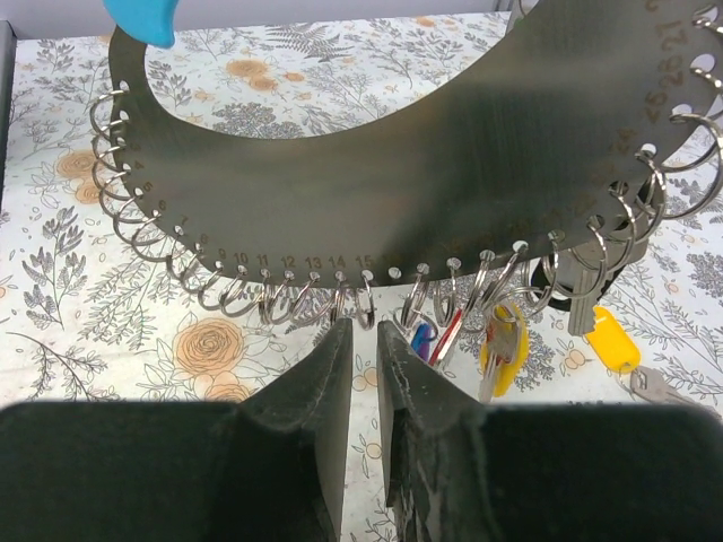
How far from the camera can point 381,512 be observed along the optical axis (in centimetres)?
21.0

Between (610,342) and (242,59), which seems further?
(242,59)

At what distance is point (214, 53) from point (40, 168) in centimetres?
25.3

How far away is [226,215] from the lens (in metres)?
0.145

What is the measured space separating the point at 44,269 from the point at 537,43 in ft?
1.025

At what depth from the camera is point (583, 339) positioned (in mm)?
290

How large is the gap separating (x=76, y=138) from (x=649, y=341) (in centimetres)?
47.7

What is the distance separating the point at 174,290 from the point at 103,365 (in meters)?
0.061

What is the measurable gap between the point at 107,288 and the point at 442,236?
0.793 feet

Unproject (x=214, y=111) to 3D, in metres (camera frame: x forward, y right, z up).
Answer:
(0.428, -0.147, 0.161)

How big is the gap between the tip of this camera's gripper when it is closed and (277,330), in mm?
134

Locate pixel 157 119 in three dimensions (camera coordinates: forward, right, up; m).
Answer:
(0.136, -0.064, 0.049)

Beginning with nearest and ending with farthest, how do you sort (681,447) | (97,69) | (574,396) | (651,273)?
1. (681,447)
2. (574,396)
3. (651,273)
4. (97,69)

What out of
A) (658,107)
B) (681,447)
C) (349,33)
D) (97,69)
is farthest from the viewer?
(349,33)

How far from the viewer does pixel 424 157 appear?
0.382ft

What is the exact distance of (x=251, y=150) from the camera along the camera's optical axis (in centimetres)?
13.1

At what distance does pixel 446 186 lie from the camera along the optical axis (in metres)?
0.118

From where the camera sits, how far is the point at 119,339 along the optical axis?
256mm

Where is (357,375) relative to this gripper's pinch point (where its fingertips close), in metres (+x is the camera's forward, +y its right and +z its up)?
(0.107, -0.004, -0.039)

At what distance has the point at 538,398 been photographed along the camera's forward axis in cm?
25.9

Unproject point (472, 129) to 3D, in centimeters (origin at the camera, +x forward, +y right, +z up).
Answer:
(11.0, 2.7, 3.7)

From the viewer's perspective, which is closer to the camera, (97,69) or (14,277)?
(14,277)

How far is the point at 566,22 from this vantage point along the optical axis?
0.094 meters

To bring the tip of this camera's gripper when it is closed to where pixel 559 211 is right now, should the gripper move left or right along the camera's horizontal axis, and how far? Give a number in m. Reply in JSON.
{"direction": "right", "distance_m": 0.050}

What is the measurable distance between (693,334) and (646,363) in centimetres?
5.1

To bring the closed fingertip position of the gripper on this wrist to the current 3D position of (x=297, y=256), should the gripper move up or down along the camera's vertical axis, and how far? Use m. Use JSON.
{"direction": "up", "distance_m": 0.025}

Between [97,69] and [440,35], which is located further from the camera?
[440,35]
